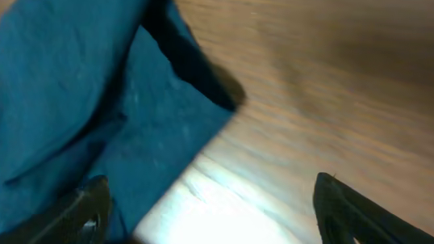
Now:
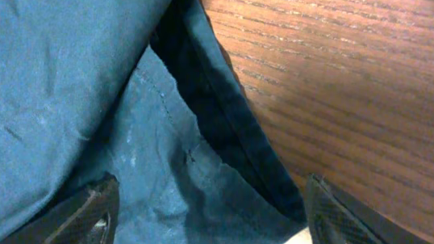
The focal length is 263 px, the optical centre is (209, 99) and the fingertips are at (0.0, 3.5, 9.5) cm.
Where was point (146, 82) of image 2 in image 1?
[140, 47]
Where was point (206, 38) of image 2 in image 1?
[176, 18]
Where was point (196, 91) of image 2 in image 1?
[171, 51]
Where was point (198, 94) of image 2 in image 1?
[171, 55]
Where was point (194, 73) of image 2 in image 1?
[170, 41]
